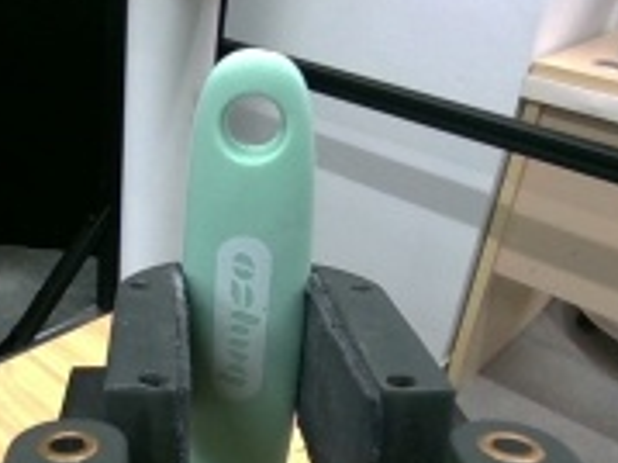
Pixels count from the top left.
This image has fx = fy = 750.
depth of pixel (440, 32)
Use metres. 1.468
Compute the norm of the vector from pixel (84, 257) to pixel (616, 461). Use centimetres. 118.9
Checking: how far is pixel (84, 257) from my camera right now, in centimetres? 163.8
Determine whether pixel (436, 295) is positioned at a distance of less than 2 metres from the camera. Yes.
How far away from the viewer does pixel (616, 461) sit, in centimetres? 161.1
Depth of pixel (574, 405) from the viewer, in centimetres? 175.9
